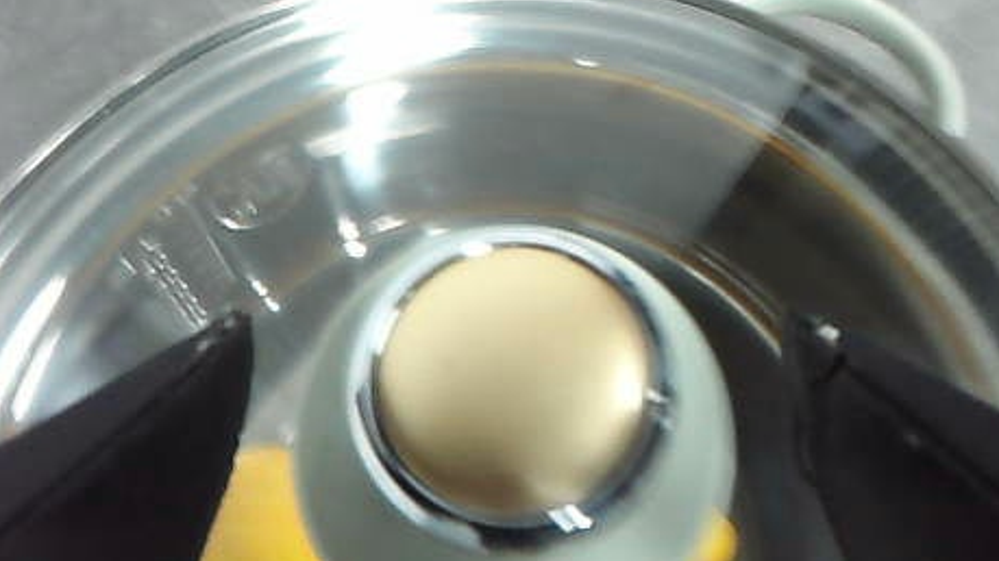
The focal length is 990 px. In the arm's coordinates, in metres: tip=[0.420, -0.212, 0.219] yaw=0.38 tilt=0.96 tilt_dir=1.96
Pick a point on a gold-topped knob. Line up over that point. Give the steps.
Gold-topped knob: pixel (514, 368)
Going straight down, the gripper lands at: (519, 367)
Error right in the picture ≈ 0.000 m
Error up in the picture ≈ -0.001 m
Picture right, in the arm's axes = (cos(yaw), sin(yaw)) = (cos(0.38), sin(0.38)) = (0.929, 0.371)
Picture up, in the arm's axes = (-sin(yaw), cos(yaw)) = (-0.371, 0.929)
Move = error right × picture right + error up × picture up = 0.000 × (0.929, 0.371) + (-0.001) × (-0.371, 0.929) = (0.000, -0.001) m
New position = tip + move = (0.420, -0.212) + (0.000, -0.001) = (0.420, -0.213) m
Distance to move = √(0.000² + (-0.001)²) = 0.001 m
Lined up before moving (within 0.02 m)? 0.001 < 0.02, so yes
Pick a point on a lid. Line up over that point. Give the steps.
Lid: pixel (384, 111)
Going straight down, the gripper lands at: (519, 367)
Error right in the picture ≈ -0.034 m
Error up in the picture ≈ 0.092 m
Picture right, in the arm's axes = (cos(yaw), sin(yaw)) = (cos(0.38), sin(0.38)) = (0.929, 0.371)
Picture up, in the arm's axes = (-sin(yaw), cos(yaw)) = (-0.371, 0.929)
Move = error right × picture right + error up × picture up = -0.034 × (0.929, 0.371) + 0.092 × (-0.371, 0.929) = (-0.066, 0.073) m
New position = tip + move = (0.420, -0.212) + (-0.066, 0.073) = (0.354, -0.139) m
Distance to move = √((-0.066)² + 0.073²) = 0.098 m
Lined up before moving (within 0.02 m)? 0.098 ≥ 0.02, so no
